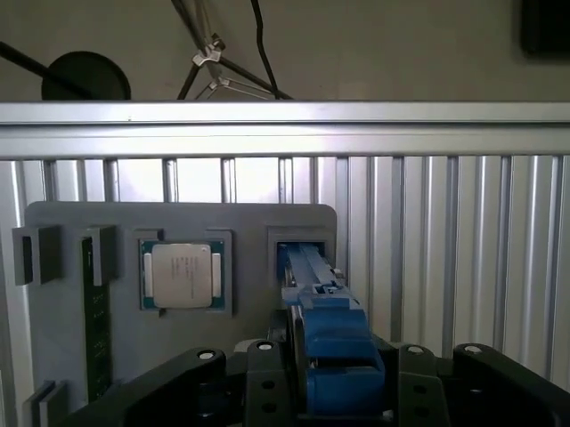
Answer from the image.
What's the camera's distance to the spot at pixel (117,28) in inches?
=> 39.8
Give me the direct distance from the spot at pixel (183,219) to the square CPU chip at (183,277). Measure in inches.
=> 1.5
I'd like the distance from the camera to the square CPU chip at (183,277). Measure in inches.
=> 8.8
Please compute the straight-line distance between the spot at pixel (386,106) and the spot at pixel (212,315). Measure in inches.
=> 7.4
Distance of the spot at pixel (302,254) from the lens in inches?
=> 7.5
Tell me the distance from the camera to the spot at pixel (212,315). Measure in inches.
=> 9.3
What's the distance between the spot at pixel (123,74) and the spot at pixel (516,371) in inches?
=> 46.0
